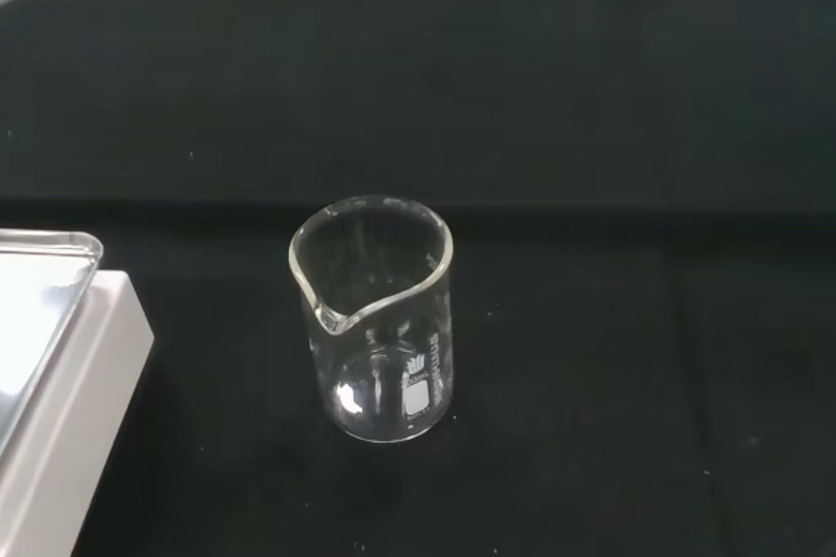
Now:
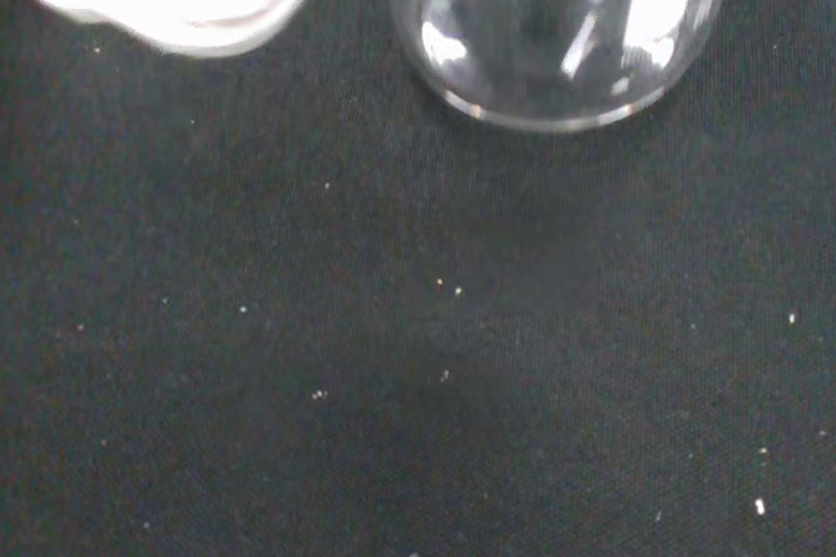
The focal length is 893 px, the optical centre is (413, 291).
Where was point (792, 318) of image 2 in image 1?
[493, 550]
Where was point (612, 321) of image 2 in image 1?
[422, 556]
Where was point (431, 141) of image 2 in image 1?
[348, 482]
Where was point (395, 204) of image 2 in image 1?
[333, 511]
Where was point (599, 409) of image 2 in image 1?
out of view
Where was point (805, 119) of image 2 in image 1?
[502, 466]
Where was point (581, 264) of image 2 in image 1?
[410, 533]
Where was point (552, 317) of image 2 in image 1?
[398, 556]
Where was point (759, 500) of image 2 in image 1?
out of view
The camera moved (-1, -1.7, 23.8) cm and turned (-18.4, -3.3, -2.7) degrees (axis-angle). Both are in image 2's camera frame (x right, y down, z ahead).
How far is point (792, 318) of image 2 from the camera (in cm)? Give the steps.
In image 1: (493, 550)
Lens distortion: small
Without the rotation = (493, 550) rotated by (18.4, 3.3, 2.7) degrees = (536, 262)
Disparity in x = 536 - 792 = -256 px
Pixels from centre = 536 - 413 = 123 px
Depth = (focal length * move right - pixels from centre * move ahead) / disparity = (893 * (-1) - 123 * 23.8) / (-256) = (-893 - 2927.4) / (-256) = -3820.4 / (-256) = 14.9 cm
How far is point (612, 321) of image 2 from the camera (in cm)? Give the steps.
In image 1: (422, 556)
Lens distortion: small
Without the rotation = (422, 556) rotated by (18.4, 3.3, 2.7) degrees = (467, 263)
Disparity in x = 467 - 612 = -145 px
Pixels from centre = 467 - 413 = 54 px
Depth = (focal length * move right - pixels from centre * move ahead) / disparity = (893 * (-1) - 54 * 23.8) / (-145) = (-893 - 1285.2) / (-145) = -2178.2 / (-145) = 15.0 cm
